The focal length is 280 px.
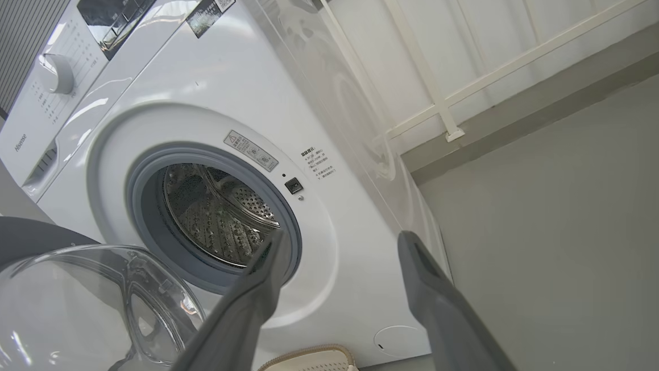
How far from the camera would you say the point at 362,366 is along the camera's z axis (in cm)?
60.0

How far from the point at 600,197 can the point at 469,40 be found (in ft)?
2.287

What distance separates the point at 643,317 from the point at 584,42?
1051mm

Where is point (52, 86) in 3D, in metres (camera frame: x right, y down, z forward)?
(-0.398, -0.142, 0.396)

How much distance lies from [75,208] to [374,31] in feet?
3.376

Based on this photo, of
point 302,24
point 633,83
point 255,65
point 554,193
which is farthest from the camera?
point 633,83

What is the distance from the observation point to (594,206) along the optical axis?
2.018 ft

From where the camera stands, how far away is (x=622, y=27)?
962 millimetres

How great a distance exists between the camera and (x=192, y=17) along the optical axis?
0.328 m

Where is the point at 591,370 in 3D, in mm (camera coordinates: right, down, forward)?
(396, 279, 397)

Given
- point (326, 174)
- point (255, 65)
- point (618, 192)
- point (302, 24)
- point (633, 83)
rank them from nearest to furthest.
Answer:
point (255, 65)
point (326, 174)
point (302, 24)
point (618, 192)
point (633, 83)

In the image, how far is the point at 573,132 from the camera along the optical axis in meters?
0.861

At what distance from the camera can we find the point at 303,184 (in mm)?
421

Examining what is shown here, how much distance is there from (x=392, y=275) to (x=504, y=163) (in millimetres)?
727

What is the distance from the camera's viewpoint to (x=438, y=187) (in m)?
1.071

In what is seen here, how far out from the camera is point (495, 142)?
103.6 centimetres

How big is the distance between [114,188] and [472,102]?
1238 millimetres

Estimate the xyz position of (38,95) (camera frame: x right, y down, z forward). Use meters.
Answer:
(-0.451, -0.140, 0.427)

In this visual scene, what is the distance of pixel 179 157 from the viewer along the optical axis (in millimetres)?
431

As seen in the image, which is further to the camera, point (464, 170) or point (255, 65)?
point (464, 170)

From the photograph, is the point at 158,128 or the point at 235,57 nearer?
the point at 235,57

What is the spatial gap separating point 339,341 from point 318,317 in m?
0.080

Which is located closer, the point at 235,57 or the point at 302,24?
the point at 235,57
